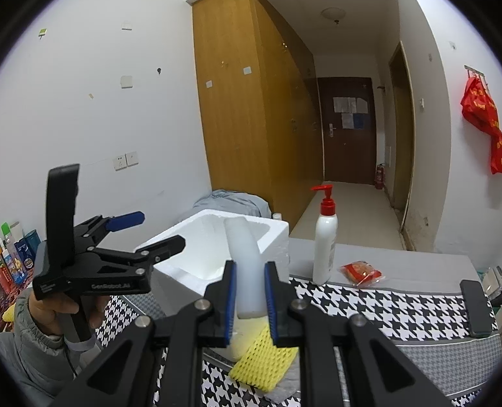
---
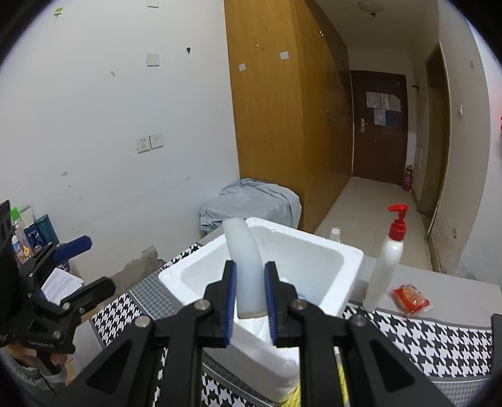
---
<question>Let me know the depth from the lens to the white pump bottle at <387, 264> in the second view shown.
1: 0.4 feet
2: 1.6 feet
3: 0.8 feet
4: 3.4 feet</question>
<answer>3</answer>
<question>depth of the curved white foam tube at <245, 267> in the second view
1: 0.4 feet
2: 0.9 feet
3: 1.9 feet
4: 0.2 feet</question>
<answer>1</answer>
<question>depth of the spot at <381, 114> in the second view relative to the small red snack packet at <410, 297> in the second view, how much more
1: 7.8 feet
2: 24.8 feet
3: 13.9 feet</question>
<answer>1</answer>
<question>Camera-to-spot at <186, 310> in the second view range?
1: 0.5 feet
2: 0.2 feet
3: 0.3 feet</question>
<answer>2</answer>
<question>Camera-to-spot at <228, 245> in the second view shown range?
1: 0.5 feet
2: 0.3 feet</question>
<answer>1</answer>
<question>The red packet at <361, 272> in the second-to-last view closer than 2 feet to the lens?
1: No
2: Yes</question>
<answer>2</answer>
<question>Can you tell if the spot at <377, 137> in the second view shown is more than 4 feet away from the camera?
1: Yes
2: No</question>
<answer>1</answer>
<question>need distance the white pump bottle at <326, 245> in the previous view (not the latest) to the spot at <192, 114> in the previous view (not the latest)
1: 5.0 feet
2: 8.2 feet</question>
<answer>1</answer>
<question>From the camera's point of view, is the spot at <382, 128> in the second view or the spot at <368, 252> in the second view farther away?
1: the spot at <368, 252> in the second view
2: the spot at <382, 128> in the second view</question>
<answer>2</answer>
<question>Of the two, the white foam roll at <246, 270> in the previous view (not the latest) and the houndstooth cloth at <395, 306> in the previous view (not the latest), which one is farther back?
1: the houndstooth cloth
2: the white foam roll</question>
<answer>1</answer>
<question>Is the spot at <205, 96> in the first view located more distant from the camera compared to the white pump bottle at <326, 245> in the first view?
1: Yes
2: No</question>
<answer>1</answer>
